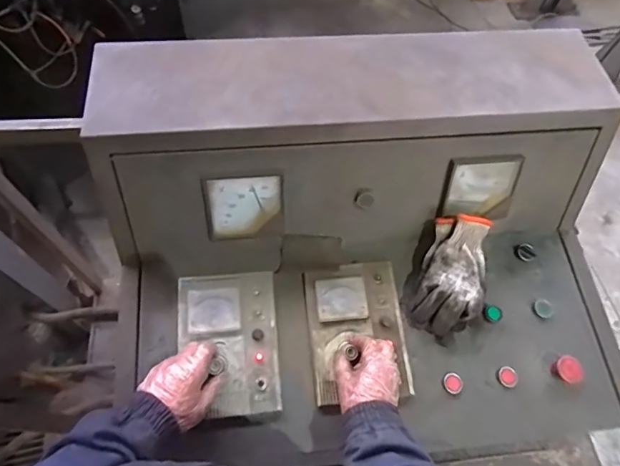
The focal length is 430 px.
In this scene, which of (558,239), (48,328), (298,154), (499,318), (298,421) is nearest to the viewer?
(298,154)

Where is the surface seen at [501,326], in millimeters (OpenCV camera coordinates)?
(317, 152, 744)

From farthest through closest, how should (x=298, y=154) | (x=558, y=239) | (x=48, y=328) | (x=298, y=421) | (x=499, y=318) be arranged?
(x=48, y=328) > (x=558, y=239) > (x=499, y=318) > (x=298, y=421) > (x=298, y=154)

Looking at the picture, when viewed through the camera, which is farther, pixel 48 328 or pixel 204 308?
pixel 48 328

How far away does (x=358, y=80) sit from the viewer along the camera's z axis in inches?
24.88

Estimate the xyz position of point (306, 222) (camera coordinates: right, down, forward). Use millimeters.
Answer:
(-6, -19, 708)

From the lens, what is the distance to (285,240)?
720 mm

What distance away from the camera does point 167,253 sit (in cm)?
67.9

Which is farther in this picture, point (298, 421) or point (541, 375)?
point (541, 375)

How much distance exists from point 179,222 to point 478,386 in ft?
1.769

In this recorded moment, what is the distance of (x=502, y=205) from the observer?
2.448ft

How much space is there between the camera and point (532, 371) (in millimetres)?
746

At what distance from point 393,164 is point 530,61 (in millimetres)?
292

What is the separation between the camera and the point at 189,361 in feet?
1.887

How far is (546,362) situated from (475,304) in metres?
0.165

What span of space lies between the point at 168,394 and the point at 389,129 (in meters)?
0.458

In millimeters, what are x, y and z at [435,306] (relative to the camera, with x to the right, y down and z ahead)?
(199, 113, 705)

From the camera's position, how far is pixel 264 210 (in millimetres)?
657

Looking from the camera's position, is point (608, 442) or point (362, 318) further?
point (608, 442)

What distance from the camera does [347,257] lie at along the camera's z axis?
74.2 cm

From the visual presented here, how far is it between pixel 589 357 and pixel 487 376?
0.171m

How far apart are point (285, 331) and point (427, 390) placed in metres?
0.246

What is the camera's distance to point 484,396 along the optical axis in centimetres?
72.1
